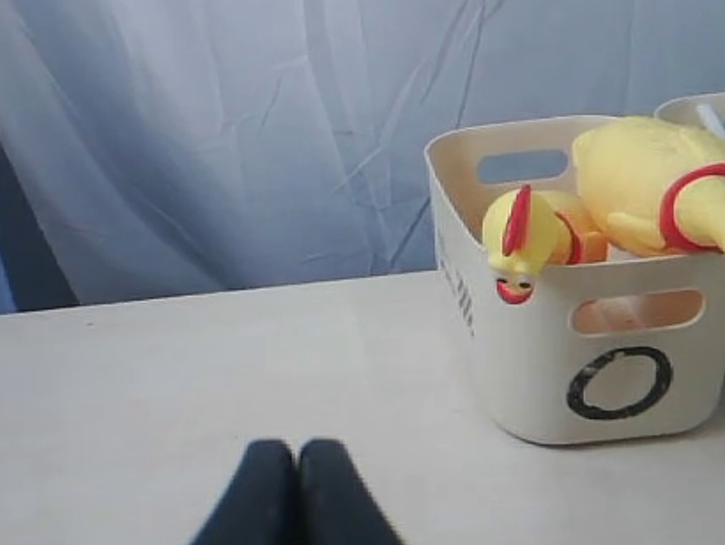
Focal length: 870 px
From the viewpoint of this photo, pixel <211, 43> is 854 millimetres away.
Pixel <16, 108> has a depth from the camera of 956 millimetres.
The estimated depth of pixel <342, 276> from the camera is 1004 millimetres.
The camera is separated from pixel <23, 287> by 1132 millimetres.
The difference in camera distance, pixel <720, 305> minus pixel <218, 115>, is -356 millimetres.
